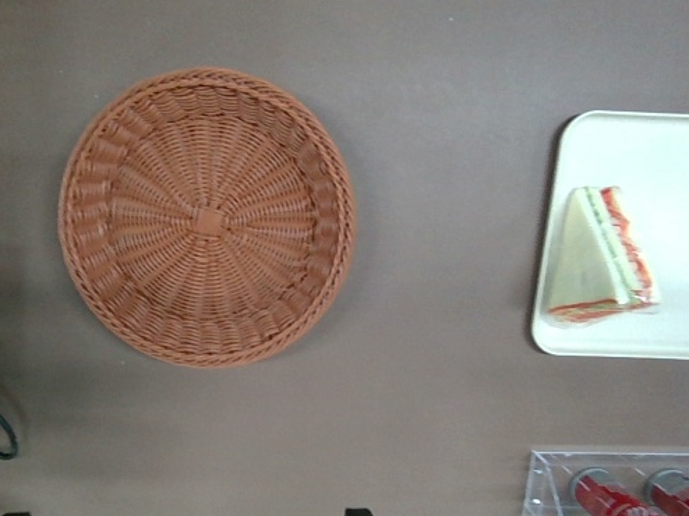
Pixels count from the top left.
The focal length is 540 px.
Edge to edge, the reddish-brown wicker basket spans 28.9 cm.
In this image, the depth of the reddish-brown wicker basket is roughly 56.8 cm.
